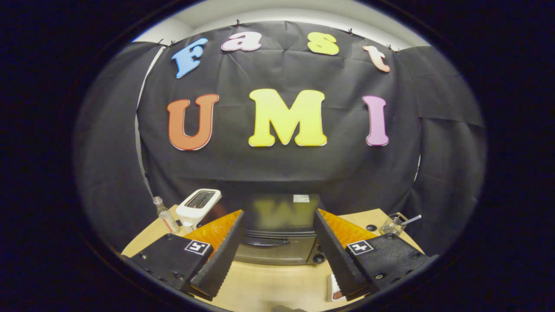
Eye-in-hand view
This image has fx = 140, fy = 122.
> How far is the dark curved handle at (x=264, y=242) from where the picture was taken?
239 mm.
> Estimate the real-world distance between the white pop-up toaster at (x=198, y=206) and the dark curved handle at (x=264, y=242).
292 mm.
> What's the range from the camera to the knob at (x=318, y=258)?
256 mm.
> the surface at (x=361, y=71) or the white pop-up toaster at (x=198, y=206) nearer to camera
The white pop-up toaster at (x=198, y=206).
> 1000 mm — is the surface at (x=372, y=221) closer than that to the camera? (Y/N)
Y.
